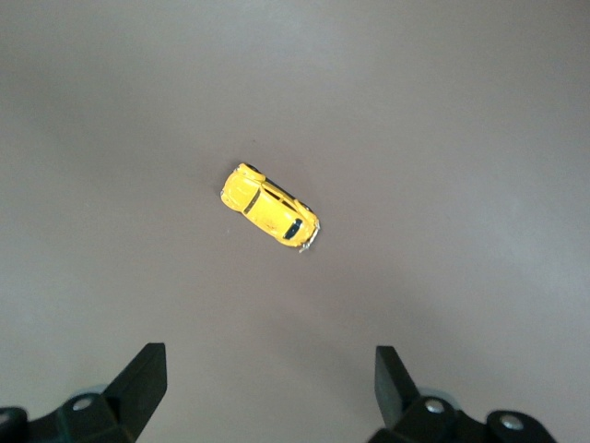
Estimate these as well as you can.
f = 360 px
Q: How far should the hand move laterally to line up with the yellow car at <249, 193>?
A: left: 1.4 inches
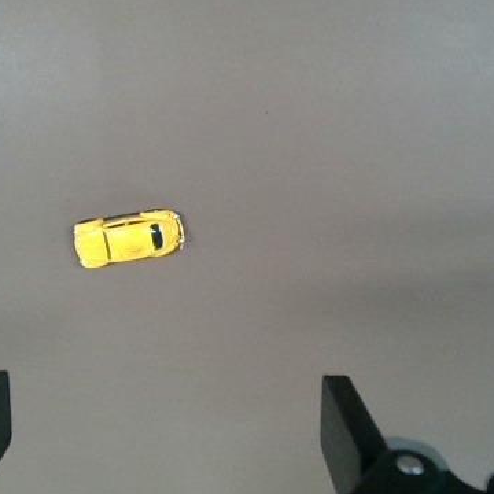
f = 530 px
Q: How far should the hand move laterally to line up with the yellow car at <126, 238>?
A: left: 2.4 inches
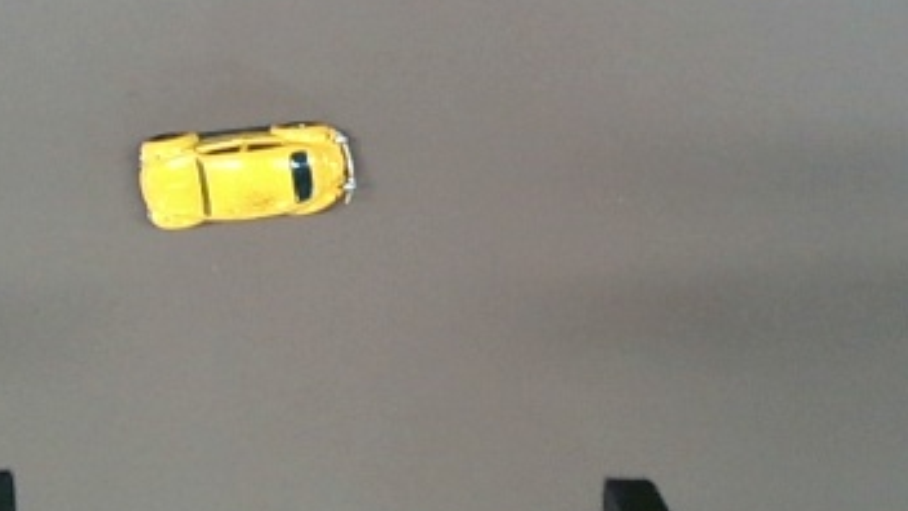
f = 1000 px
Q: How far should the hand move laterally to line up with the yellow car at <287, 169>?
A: left: 1.3 inches
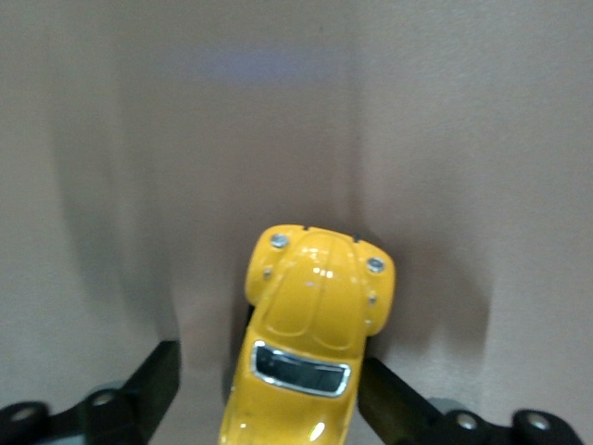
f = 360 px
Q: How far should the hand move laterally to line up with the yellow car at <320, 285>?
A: right: 0.7 inches
